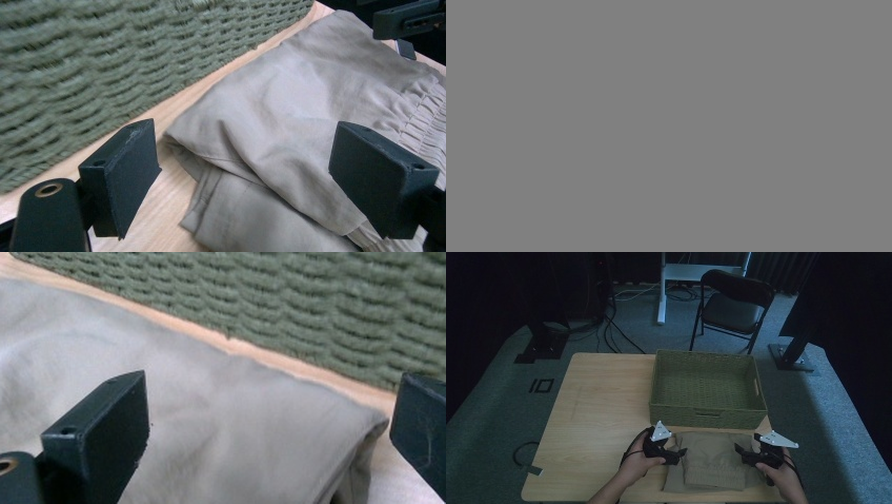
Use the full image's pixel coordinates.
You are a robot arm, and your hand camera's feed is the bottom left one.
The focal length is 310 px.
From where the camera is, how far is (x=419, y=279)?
4.52 inches

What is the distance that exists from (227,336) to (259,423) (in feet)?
0.236

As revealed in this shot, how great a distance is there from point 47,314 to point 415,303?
0.212 metres

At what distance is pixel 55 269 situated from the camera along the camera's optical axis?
266mm

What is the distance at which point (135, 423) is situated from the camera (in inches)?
3.36

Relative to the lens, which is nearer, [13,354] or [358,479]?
[358,479]

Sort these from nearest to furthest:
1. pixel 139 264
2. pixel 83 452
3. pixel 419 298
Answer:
pixel 83 452 → pixel 419 298 → pixel 139 264

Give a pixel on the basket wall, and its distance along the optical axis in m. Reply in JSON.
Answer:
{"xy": [306, 283], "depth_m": 0.144}

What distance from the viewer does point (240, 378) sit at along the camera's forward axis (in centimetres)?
17.9

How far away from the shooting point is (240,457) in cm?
14.3

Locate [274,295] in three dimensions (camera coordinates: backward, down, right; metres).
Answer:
(-0.159, -0.043, 0.027)

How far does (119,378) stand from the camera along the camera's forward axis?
0.293ft

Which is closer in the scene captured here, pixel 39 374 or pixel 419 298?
pixel 419 298

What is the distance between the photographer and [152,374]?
18.4cm

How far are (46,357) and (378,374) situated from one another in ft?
0.617

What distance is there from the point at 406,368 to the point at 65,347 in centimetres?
19.1

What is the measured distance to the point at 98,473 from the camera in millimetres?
69

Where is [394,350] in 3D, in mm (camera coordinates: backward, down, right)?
(-143, -13, 82)
